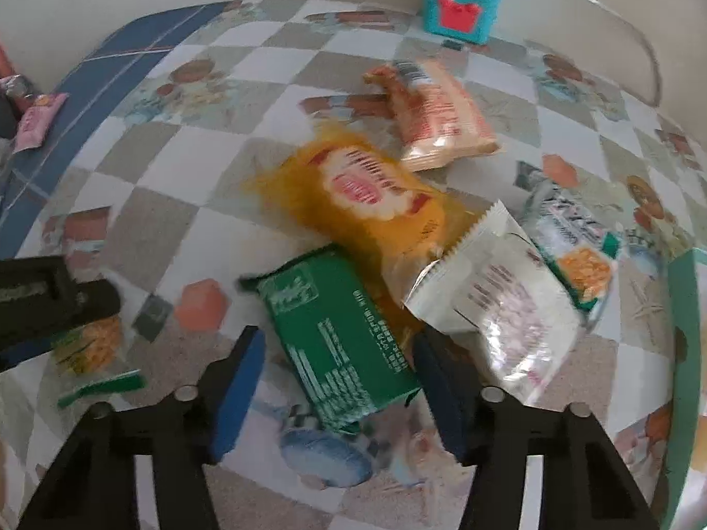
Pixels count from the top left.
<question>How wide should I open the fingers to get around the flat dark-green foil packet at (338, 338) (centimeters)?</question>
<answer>3.9cm.</answer>
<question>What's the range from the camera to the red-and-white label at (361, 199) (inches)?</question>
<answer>4.7in.</answer>
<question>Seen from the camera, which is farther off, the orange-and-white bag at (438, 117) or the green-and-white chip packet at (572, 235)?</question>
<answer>The orange-and-white bag.</answer>
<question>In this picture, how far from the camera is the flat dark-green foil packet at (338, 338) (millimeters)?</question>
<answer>114mm.</answer>
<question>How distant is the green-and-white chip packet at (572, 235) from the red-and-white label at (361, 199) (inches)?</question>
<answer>4.3in.</answer>
